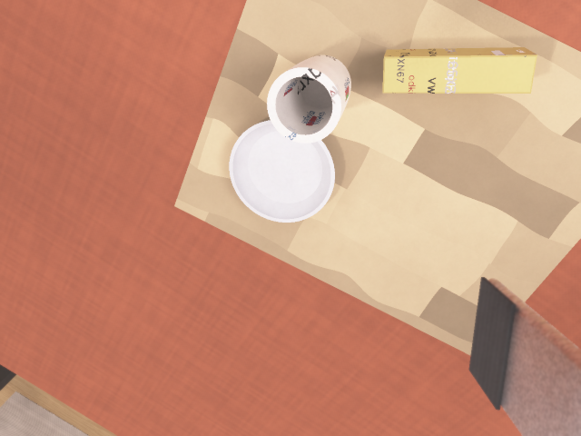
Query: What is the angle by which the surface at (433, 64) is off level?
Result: ~0°
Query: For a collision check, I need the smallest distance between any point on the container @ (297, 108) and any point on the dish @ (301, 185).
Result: ~7 millimeters
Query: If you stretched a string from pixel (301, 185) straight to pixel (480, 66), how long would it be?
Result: ~137 millimeters
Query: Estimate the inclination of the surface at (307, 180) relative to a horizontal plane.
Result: ~0°
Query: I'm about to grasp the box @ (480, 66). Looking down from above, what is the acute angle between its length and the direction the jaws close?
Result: ~5°
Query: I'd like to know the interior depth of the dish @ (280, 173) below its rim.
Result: ~11 millimeters
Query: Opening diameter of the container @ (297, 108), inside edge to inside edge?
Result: ~31 millimeters
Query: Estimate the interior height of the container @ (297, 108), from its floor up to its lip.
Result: ~57 millimeters
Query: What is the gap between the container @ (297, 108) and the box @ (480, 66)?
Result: ~19 millimeters
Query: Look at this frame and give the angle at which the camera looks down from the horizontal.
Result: ~62°
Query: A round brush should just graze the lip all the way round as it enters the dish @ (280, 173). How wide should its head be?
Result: ~68 millimeters
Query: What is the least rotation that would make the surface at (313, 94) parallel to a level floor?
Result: ~0°
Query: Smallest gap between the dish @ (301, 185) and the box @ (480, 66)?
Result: ~51 millimeters
